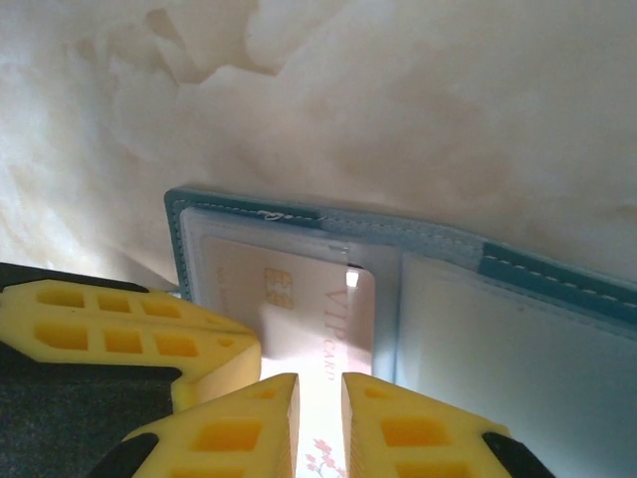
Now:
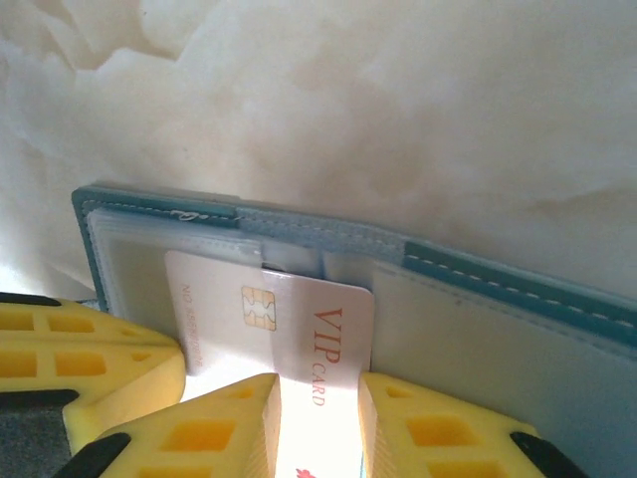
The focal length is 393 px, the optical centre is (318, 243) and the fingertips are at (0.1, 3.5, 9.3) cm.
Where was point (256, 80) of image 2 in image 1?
[350, 94]
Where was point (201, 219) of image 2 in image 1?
[286, 219]
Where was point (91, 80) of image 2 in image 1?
[193, 93]
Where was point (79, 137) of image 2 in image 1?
[176, 144]
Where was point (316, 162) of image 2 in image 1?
[401, 168]
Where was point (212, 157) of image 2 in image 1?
[301, 163]
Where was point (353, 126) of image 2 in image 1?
[439, 136]
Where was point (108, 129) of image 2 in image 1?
[205, 137]
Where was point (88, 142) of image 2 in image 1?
[184, 148]
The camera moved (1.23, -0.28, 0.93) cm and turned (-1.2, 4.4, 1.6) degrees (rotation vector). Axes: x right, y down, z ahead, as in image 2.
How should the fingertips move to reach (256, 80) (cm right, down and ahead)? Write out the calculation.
In image 1: (350, 94)
Lens distortion: small
Without the rotation = (350, 94) rotated by (1.2, -4.4, -1.6) degrees = (316, 85)
Disparity in x = 316 - 256 = 60 px
Pixels from centre = 316 - 318 = -2 px
Depth = (focal length * move right - pixels from centre * move ahead) / disparity = (393 * 1.23 - (-2) * 0.93) / 60 = (483.39 - (-1.86)) / 60 = 485.25 / 60 = 8.1 cm
Right of the camera = (x - centre x) * depth / focal length = (256 - 318) * 8.1 / 393 = -1.3 cm
Down from the camera = (y - centre y) * depth / focal length = (80 - 243) * 8.1 / 393 = -3.4 cm
Offset = (right, down, depth) - fingertips = (-1.3, -3.4, 8.1) - (0.1, 3.5, 9.3) = (-1.4, -6.9, -1.2) cm
Between the fingers? no
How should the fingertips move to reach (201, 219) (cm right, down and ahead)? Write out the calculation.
In image 1: (286, 219)
Lens distortion: small
Without the rotation = (286, 219) rotated by (1.2, -4.4, -1.6) degrees = (255, 212)
Disparity in x = 255 - 201 = 54 px
Pixels from centre = 255 - 318 = -63 px
Depth = (focal length * move right - pixels from centre * move ahead) / disparity = (393 * 1.23 - (-63) * 0.93) / 54 = (483.39 - (-58.59)) / 54 = 541.98 / 54 = 10.0 cm
Right of the camera = (x - centre x) * depth / focal length = (201 - 318) * 10.0 / 393 = -3.0 cm
Down from the camera = (y - centre y) * depth / focal length = (219 - 243) * 10.0 / 393 = -0.6 cm
Offset = (right, down, depth) - fingertips = (-3.0, -0.6, 10.0) - (0.1, 3.5, 9.3) = (-3.1, -4.1, 0.7) cm
Between the fingers? no
